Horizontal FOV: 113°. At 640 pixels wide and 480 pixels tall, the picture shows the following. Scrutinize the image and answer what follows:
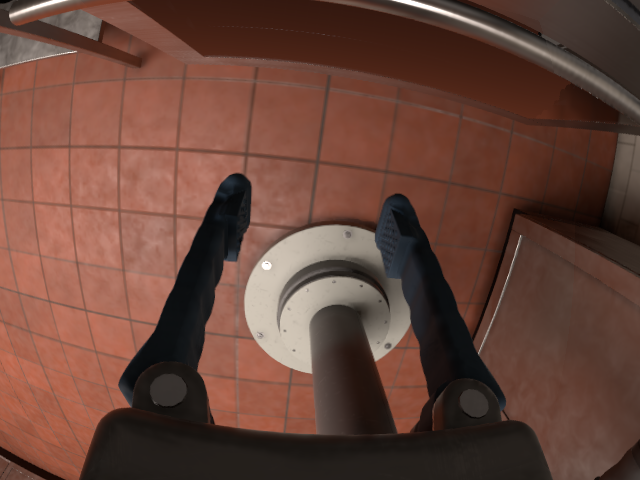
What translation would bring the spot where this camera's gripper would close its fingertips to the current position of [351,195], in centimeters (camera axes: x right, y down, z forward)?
(9.1, -11.0, 73.4)

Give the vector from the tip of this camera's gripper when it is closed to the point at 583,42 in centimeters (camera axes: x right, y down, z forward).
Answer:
(24.6, -16.7, 1.3)

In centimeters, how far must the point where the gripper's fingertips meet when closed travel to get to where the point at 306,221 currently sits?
75.2

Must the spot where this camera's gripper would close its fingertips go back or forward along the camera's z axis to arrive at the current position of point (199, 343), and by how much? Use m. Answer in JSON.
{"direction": "back", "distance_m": 0.081}

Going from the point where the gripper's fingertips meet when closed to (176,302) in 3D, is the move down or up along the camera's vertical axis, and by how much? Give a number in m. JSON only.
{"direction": "down", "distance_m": 0.035}

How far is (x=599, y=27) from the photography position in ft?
0.498

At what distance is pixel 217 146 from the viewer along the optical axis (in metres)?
0.840

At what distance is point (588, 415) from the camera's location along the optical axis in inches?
18.13

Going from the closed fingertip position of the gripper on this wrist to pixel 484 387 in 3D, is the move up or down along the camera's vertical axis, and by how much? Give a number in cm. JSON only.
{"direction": "down", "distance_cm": 5.7}

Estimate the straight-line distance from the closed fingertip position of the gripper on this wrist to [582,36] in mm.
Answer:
288

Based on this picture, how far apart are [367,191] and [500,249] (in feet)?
1.720

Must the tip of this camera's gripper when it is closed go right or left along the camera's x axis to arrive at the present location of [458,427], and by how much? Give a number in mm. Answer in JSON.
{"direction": "right", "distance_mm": 36}

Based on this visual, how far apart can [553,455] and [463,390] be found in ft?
2.753

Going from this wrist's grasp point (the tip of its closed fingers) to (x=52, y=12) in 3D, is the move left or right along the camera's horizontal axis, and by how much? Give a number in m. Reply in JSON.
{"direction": "left", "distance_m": 0.186}

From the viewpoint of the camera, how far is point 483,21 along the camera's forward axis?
0.151m

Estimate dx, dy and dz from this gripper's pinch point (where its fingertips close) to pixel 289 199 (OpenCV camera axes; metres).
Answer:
(-0.083, -0.098, 0.727)

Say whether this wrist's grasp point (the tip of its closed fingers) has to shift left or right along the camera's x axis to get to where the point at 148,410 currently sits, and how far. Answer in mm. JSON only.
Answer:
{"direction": "left", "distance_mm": 36}

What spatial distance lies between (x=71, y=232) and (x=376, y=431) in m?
1.084

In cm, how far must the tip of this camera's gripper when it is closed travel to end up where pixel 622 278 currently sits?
67.8

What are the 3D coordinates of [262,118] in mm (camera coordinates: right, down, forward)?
(-155, -328, 825)
